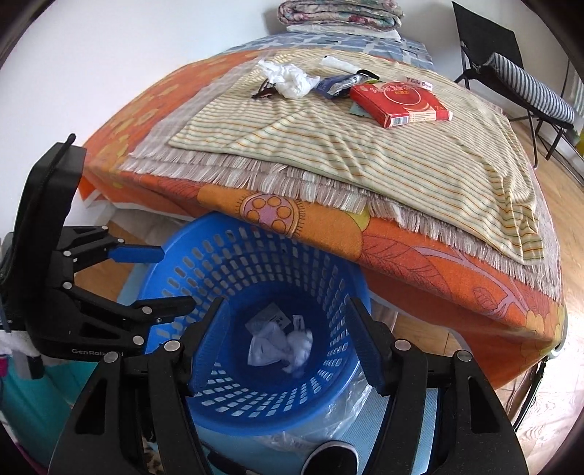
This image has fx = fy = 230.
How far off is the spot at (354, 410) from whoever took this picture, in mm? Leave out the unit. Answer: 318
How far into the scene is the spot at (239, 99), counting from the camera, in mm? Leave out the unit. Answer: 295
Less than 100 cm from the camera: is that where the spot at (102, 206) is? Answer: yes
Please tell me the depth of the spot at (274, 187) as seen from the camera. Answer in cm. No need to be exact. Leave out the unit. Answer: 20
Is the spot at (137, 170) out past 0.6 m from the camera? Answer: no
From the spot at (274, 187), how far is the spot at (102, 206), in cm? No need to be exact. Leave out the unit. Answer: 80
